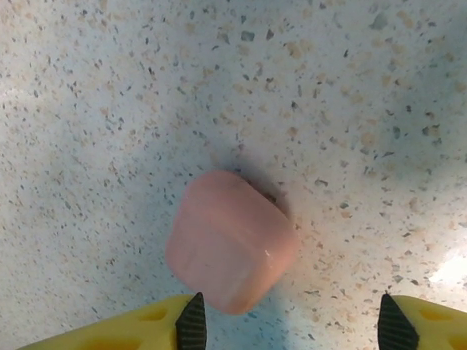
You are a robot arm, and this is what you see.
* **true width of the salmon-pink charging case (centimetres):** 4.4
